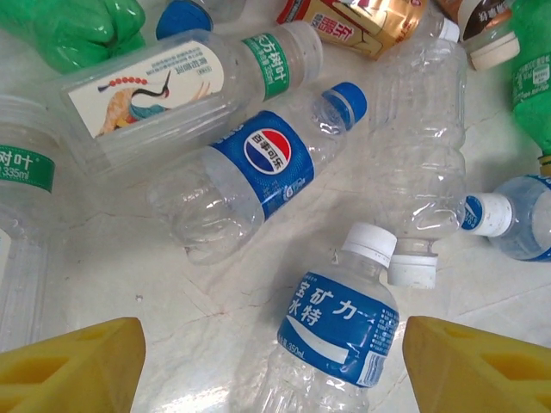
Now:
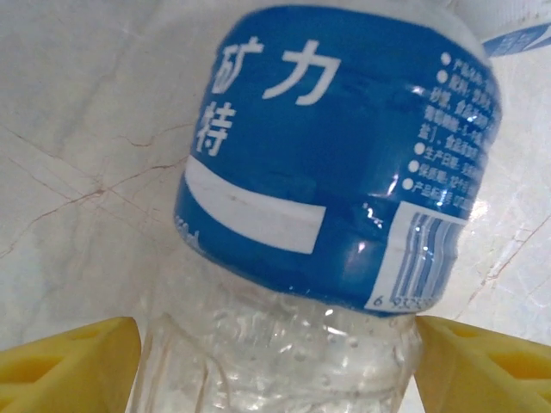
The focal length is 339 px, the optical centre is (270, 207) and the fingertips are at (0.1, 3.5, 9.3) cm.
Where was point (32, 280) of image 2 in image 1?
[176, 354]
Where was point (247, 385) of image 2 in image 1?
out of view
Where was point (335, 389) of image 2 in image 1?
out of view
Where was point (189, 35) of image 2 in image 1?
[277, 248]
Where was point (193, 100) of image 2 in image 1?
[272, 276]
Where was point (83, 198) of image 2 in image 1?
[212, 315]
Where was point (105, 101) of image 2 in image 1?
[234, 271]
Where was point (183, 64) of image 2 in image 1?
[272, 260]
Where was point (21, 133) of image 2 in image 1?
[192, 280]
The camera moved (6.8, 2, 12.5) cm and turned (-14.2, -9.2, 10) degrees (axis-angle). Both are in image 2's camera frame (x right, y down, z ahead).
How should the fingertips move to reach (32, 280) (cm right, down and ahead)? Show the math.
Same point in image 1: (176, 354)
Lens distortion: small
With the camera's turn undone = (176, 354) rotated by (14.2, 9.2, -10) degrees = (254, 268)
Shift in x = 254 - 32 = 222 px
Pixels from centre = 254 - 270 = -16 px
Depth = (focal length * move right - pixels from centre * move ahead) / shift = (339 * 6.8 - (-16) * 12.5) / 222 = (2305.2 - (-200)) / 222 = 2505.2 / 222 = 11.3 cm
Right of the camera = (x - centre x) * depth / focal length = (32 - 270) * 11.3 / 339 = -7.9 cm
Down from the camera = (y - centre y) * depth / focal length = (280 - 207) * 11.3 / 339 = 2.4 cm
Offset = (right, down, depth) - fingertips = (-7.9, 2.4, 11.3) - (0.1, 3.5, 9.3) = (-8.0, -1.1, 2.0) cm
Would closing now pinch that exact spot? no
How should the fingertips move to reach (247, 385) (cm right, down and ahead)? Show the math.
Same point in image 1: out of view, so can't triangulate
Depth: about 8.3 cm
Right of the camera = (x - centre x) * depth / focal length = (247 - 270) * 8.3 / 339 = -0.6 cm
Down from the camera = (y - centre y) * depth / focal length = (385 - 207) * 8.3 / 339 = 4.4 cm
Offset = (right, down, depth) - fingertips = (-0.6, 4.4, 8.3) - (0.1, 3.5, 9.3) = (-0.7, 0.9, -1.0) cm
Would closing now pinch that exact spot? yes
